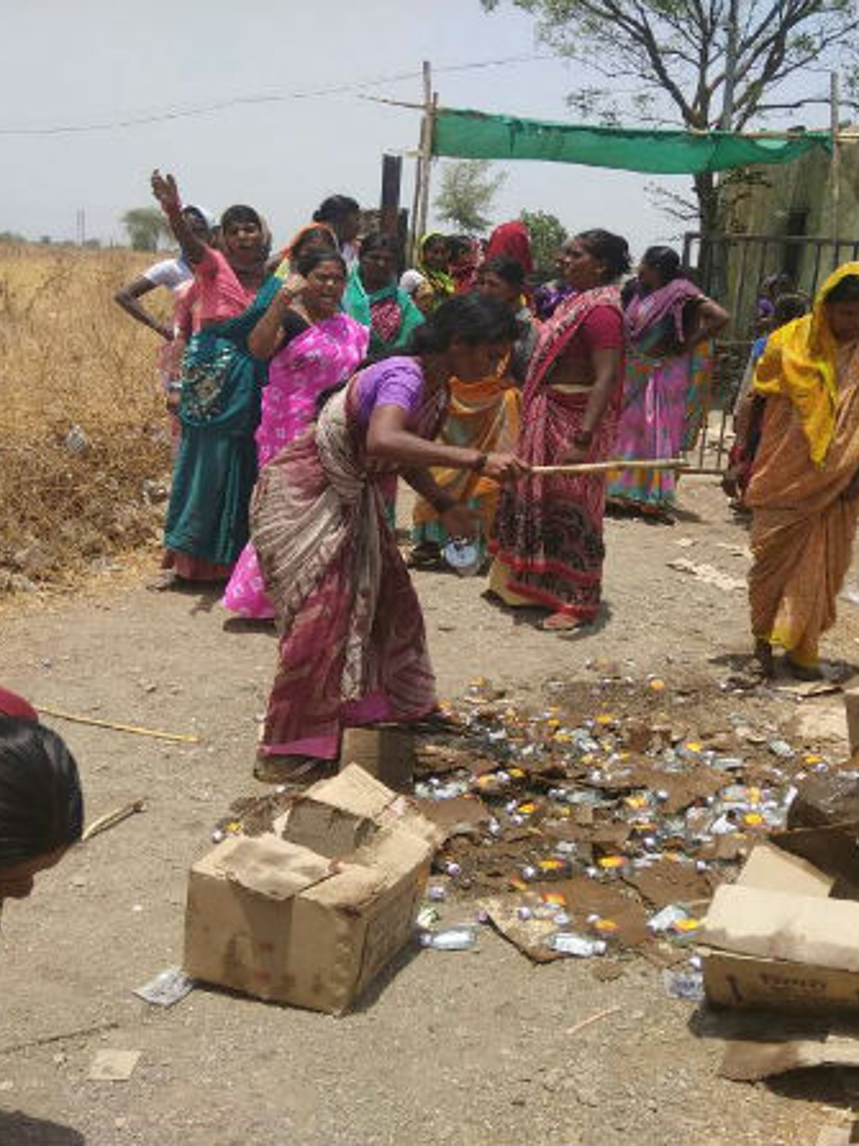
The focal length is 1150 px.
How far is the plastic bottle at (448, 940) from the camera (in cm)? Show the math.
Edges: (420, 943), (476, 936)
Physical size ~ 14.8 cm
Size in pixels = sqrt((476 - 420)**2 + (943 - 936)**2) = 56 px
Distance = focal length * physical size / size in pixels = 1150 * 14.8 / 56 = 303.9 cm
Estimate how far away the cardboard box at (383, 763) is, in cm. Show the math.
Edges: (338, 758), (417, 758)
Physical size ~ 25.1 cm
Size in pixels = 417 - 338 = 79 px
Distance = focal length * physical size / size in pixels = 1150 * 25.1 / 79 = 365.4 cm
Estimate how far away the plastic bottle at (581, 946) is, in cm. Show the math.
Edges: (547, 943), (607, 945)
Physical size ~ 15.3 cm
Size in pixels = sqrt((607 - 547)**2 + (945 - 943)**2) = 60 px
Distance = focal length * physical size / size in pixels = 1150 * 15.3 / 60 = 293.2 cm
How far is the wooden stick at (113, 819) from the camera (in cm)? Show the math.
Edges: (82, 836), (145, 801)
Physical size ~ 22.1 cm
Size in pixels = sqrt((145 - 82)**2 + (836 - 801)**2) = 72 px
Distance = focal length * physical size / size in pixels = 1150 * 22.1 / 72 = 353.0 cm
